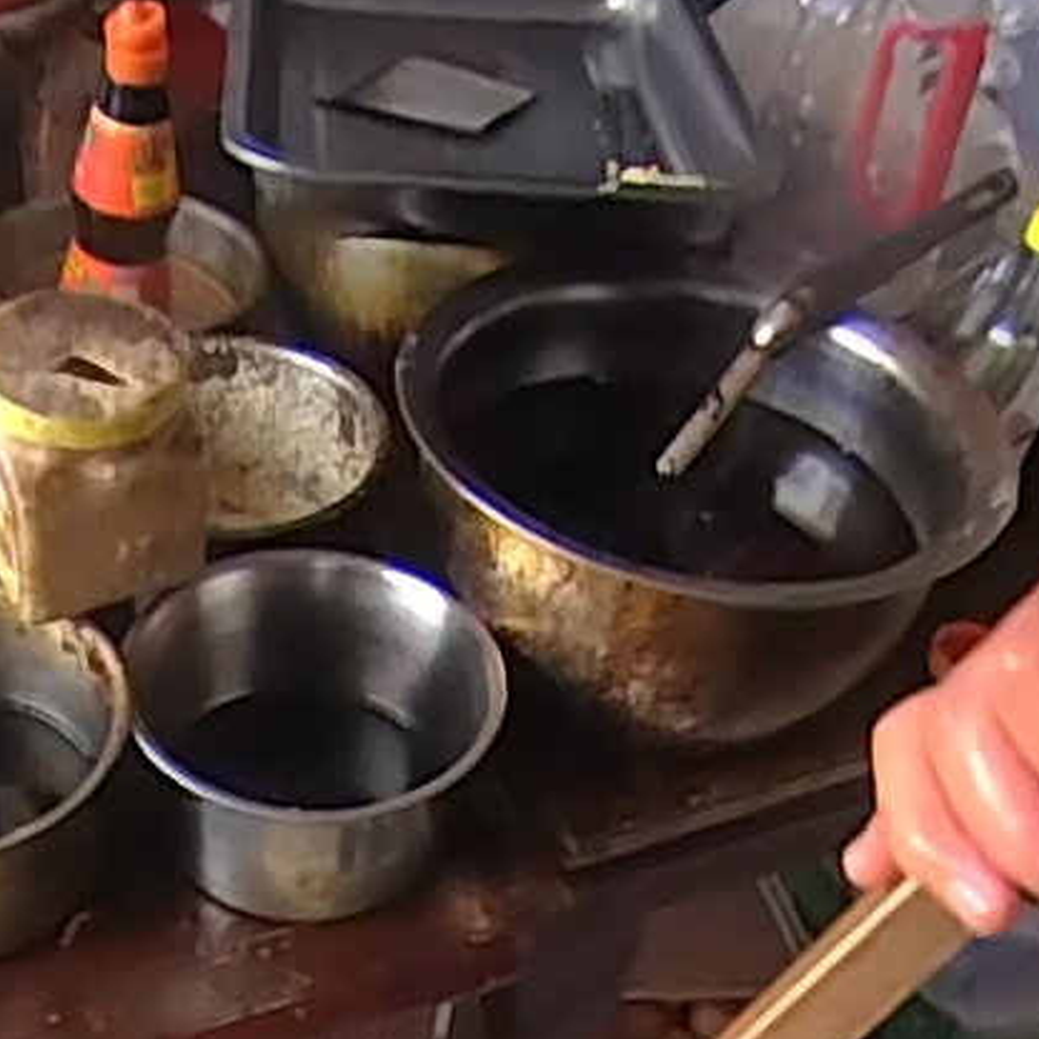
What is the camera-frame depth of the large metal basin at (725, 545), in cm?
72.5
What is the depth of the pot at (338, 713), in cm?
67.8
